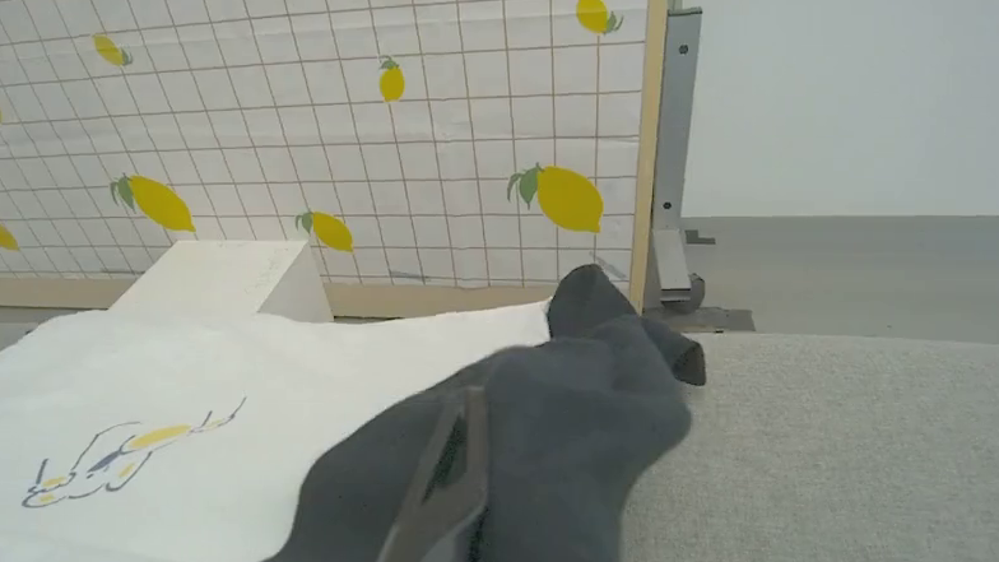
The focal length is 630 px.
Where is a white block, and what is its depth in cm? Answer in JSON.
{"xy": [224, 275], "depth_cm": 85.2}
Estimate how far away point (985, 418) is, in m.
0.270
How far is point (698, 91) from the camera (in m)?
0.833
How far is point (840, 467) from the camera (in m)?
0.252
